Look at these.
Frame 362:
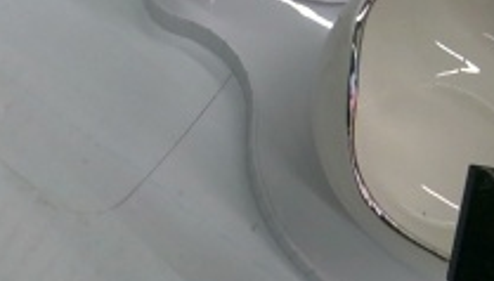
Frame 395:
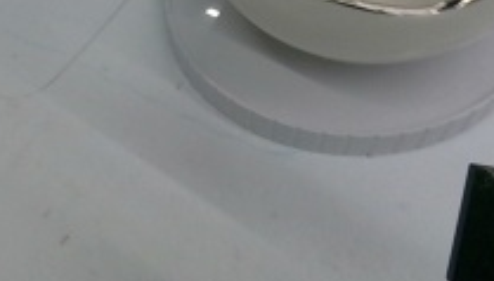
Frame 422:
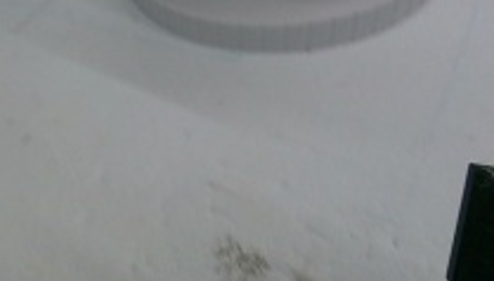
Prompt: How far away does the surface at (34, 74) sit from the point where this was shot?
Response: 239 mm

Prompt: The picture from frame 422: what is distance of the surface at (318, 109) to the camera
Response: 223 mm

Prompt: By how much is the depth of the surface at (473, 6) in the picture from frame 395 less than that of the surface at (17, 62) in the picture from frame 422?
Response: 67 mm

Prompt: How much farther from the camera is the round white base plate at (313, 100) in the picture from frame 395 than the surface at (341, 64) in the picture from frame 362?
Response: 43 mm

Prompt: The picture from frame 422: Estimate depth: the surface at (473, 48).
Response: 246 mm

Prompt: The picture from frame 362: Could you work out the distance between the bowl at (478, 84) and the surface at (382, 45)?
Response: 61 mm

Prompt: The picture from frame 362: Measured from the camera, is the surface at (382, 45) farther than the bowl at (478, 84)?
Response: No

